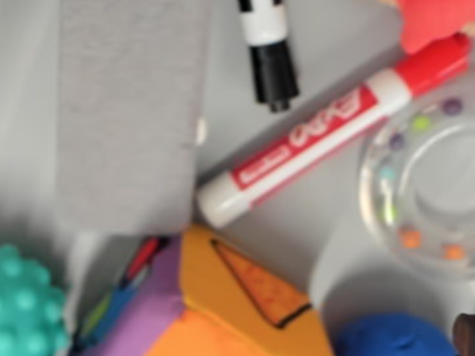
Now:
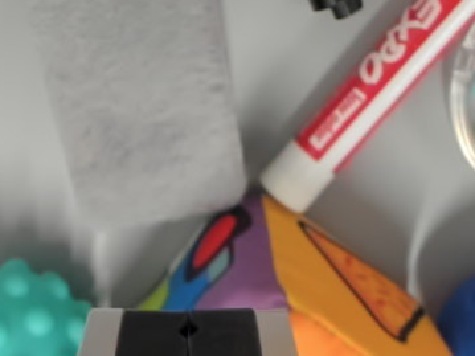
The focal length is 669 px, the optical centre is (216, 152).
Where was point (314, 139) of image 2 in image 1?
[243, 174]
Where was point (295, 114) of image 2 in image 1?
[232, 154]
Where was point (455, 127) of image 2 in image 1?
[361, 197]
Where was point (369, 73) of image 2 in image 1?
[297, 137]
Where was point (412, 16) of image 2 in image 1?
[337, 106]
